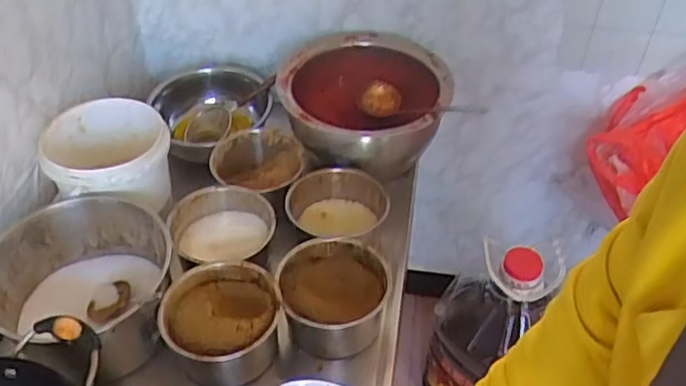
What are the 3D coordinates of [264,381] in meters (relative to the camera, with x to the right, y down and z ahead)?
(-0.102, 0.243, 0.825)

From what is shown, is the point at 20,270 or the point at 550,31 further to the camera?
the point at 550,31

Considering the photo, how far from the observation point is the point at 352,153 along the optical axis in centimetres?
96.0

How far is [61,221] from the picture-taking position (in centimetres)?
87.5

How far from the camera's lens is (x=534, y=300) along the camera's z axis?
1.078 m

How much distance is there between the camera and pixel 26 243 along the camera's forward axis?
86.2 cm

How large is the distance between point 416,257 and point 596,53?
64.1 centimetres

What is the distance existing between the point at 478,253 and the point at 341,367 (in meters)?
0.689

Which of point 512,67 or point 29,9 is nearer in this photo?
point 29,9

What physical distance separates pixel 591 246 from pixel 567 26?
522 mm

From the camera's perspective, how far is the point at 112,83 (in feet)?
3.746

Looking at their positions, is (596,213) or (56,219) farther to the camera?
(596,213)

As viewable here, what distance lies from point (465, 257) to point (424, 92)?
56.1 cm

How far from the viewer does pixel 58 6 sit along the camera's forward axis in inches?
35.76

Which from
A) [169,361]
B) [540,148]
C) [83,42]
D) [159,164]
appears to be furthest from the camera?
[540,148]

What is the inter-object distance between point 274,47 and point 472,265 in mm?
708

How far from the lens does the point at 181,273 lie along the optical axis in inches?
34.00

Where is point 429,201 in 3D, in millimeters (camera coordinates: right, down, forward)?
(179, 18, 1338)

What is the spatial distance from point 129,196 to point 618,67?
2.596ft

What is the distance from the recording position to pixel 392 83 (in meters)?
1.040

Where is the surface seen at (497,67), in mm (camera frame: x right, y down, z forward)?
(265, -215, 1102)

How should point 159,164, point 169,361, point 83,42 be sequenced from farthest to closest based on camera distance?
point 83,42 > point 159,164 > point 169,361

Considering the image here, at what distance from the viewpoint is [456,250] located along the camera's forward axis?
4.807ft
